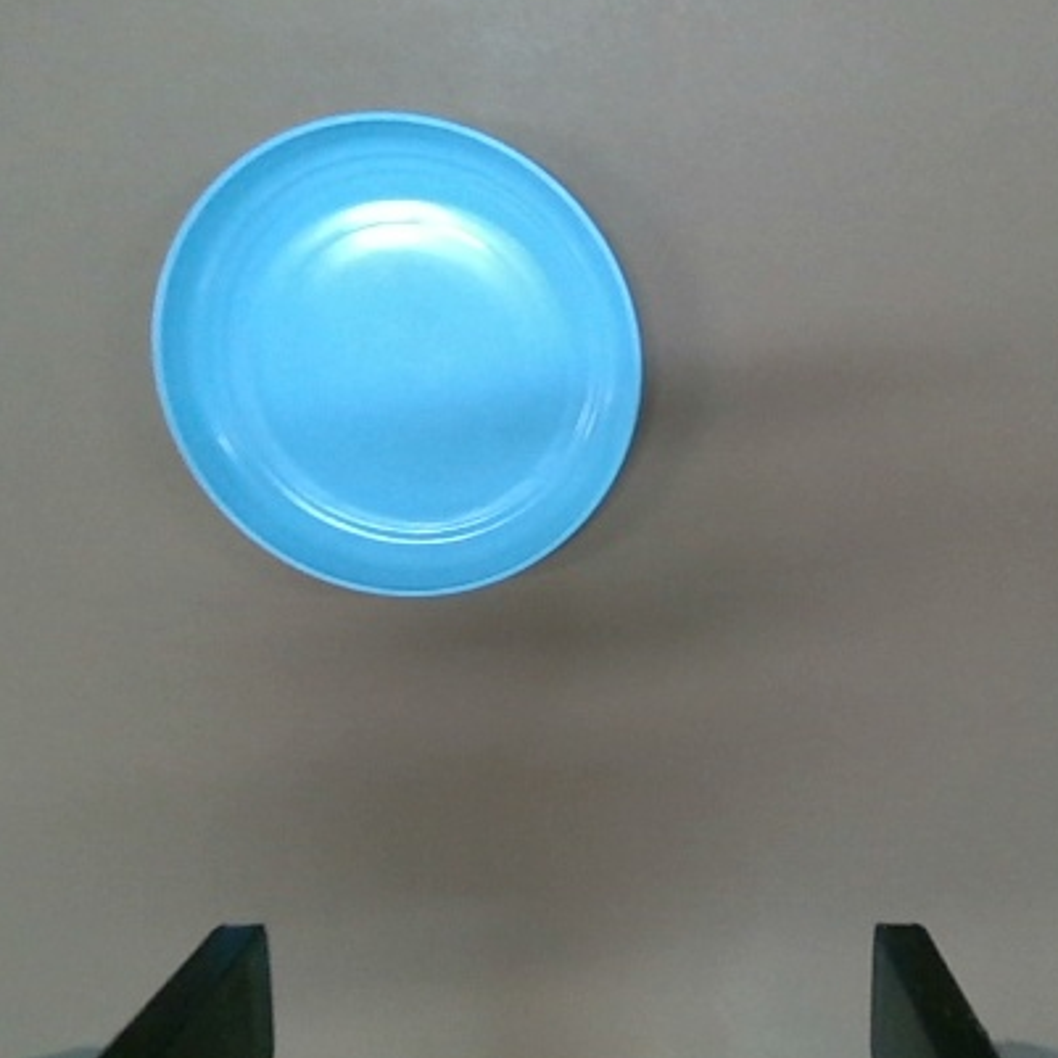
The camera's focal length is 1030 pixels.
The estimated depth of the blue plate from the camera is 44 centimeters.
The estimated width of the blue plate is 20 centimeters.
